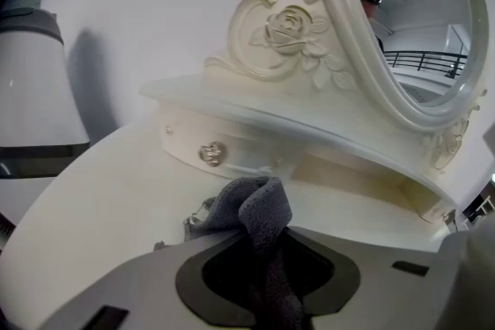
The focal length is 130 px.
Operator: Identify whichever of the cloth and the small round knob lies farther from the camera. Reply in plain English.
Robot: Between the cloth and the small round knob, the one lying at greater depth is the small round knob.
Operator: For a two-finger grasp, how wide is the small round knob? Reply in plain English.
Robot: To grasp the small round knob, the gripper must open about 0.024 m.
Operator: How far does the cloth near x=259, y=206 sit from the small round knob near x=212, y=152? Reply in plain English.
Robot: In the real scene, the small round knob and the cloth are separated by 0.069 m, point to point.
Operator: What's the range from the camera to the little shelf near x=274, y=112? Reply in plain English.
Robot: The little shelf has a depth from the camera of 0.102 m.
